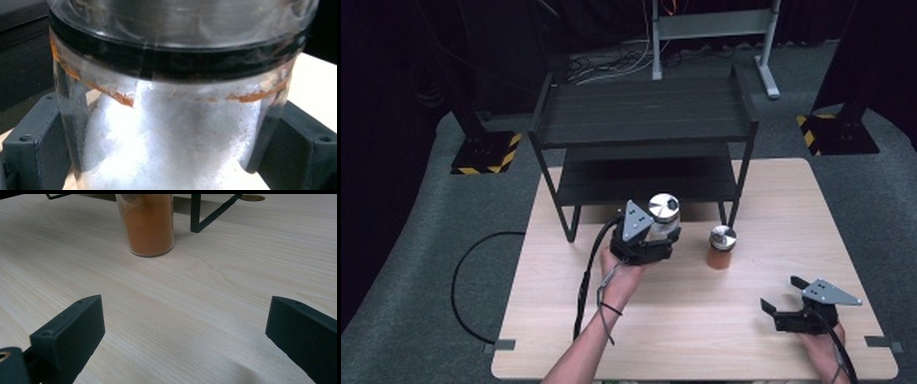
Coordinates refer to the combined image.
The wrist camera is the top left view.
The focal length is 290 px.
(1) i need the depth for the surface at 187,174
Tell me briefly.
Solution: The surface at 187,174 sits about 72 mm away.
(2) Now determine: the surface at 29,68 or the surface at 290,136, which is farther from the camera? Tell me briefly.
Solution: The surface at 29,68.
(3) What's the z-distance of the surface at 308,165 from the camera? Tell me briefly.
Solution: It's roughly 78 mm from the lens.
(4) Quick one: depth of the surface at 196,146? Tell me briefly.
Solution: Looks like 68 mm.
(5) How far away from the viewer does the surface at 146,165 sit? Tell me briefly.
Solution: Estimated at 70 mm.
